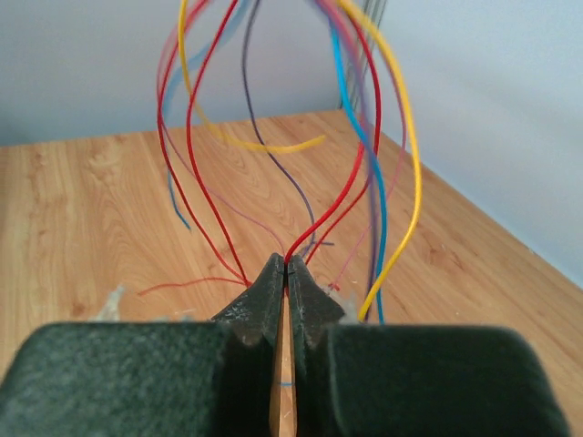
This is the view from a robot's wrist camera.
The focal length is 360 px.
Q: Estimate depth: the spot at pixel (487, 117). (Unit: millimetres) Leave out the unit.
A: 575
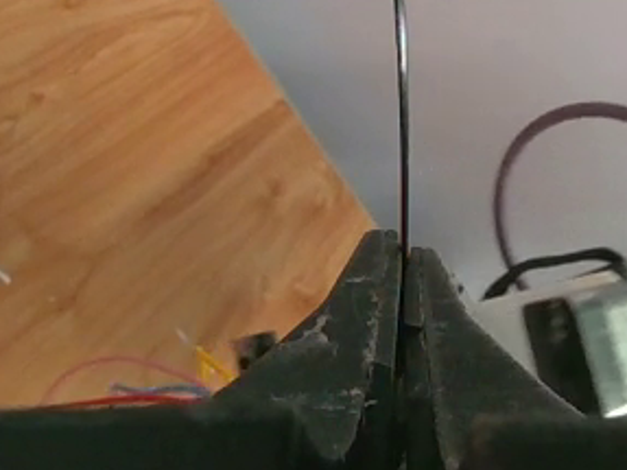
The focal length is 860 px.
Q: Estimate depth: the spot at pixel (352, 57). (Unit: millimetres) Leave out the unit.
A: 861
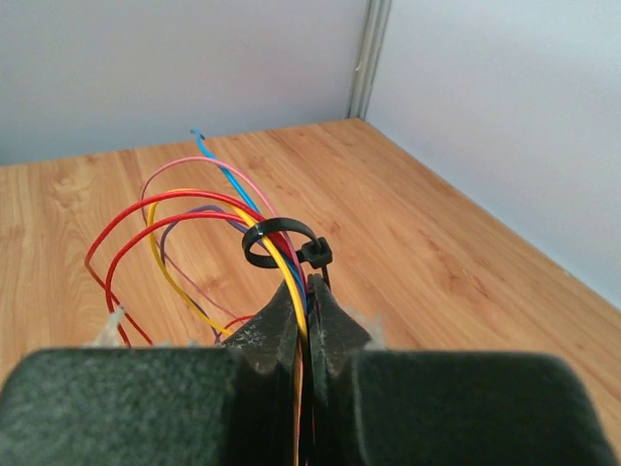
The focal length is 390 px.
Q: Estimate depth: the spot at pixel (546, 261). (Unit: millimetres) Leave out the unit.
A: 520
